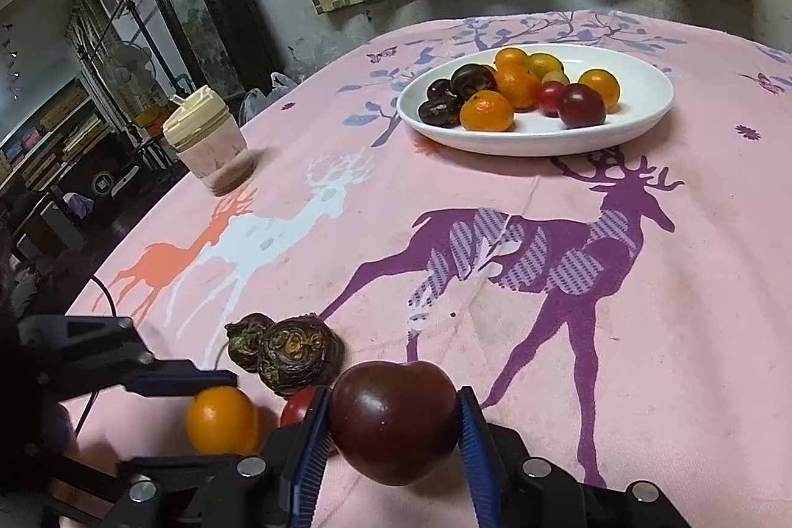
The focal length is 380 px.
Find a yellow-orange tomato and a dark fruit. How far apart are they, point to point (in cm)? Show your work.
Yellow-orange tomato: pixel (220, 416), depth ≈ 15.4 cm
Dark fruit: pixel (393, 416), depth ≈ 9.8 cm
Gap in the image plane ≈ 8.2 cm
Depth gap = 15.4 − 9.8 = 5.6 cm
Distance = √(gap in the image plane² + depth gap²) = √(8.2² + 5.6²) = 9.9 cm
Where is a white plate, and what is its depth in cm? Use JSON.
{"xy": [647, 89], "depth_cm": 24.0}
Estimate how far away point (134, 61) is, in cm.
151.4
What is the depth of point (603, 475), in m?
0.116
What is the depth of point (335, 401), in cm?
10.8
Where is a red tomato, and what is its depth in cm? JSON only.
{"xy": [549, 94], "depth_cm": 25.5}
